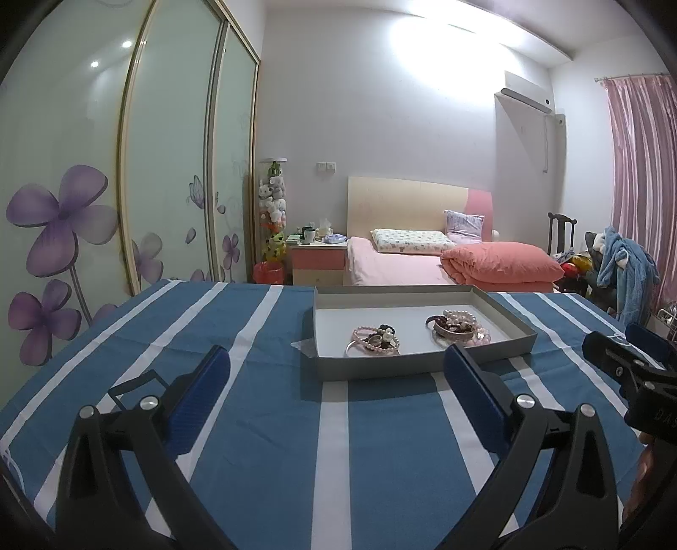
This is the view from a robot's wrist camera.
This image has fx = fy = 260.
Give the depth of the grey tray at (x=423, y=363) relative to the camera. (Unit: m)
0.282 metres.
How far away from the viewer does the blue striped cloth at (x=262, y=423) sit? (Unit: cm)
21.4 centimetres.
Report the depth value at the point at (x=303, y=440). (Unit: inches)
7.9 inches.
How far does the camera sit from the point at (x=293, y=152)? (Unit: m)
2.157 metres.
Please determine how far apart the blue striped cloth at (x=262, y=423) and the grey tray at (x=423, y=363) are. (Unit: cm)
18.9 centimetres.
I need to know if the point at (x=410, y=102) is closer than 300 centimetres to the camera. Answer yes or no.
Yes.
